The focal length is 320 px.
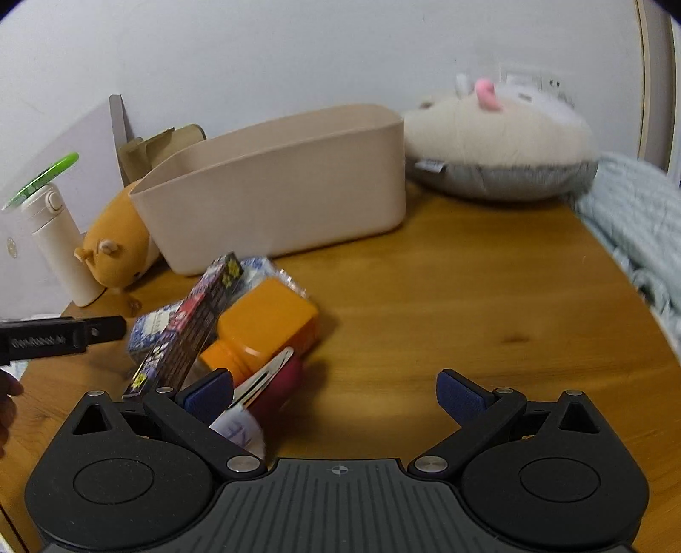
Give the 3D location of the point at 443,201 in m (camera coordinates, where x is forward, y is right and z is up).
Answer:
(0.370, 0.128, 0.120)

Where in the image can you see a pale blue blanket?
(629, 221)

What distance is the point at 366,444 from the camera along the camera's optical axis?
16.9 centimetres

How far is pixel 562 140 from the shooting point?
248 mm

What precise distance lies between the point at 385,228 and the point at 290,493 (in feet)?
0.972

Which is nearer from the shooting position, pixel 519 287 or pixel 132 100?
pixel 519 287

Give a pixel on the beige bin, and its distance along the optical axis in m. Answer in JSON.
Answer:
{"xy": [277, 187], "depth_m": 0.266}

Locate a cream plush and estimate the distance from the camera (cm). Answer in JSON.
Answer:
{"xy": [498, 144], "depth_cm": 26.7}

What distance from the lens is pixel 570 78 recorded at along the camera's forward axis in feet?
1.267

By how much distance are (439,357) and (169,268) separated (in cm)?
33.8

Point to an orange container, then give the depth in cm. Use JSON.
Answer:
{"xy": [264, 327], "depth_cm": 19.9}

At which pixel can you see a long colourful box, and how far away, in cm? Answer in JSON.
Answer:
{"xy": [191, 327], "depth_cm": 20.2}

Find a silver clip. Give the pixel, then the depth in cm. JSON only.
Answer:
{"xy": [272, 374], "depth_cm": 17.3}

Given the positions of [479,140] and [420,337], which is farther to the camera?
[479,140]

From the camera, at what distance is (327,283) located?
0.286m

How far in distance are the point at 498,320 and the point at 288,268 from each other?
0.661 ft

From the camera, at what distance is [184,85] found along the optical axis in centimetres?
48.2

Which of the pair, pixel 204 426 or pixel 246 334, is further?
pixel 246 334

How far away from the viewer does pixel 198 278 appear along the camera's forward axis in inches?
13.06

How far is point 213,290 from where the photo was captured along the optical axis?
23.4 cm

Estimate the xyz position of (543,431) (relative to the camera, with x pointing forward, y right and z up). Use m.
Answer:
(0.061, 0.049, -0.033)

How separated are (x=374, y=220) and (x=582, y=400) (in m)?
0.265

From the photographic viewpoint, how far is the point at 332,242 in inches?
12.79
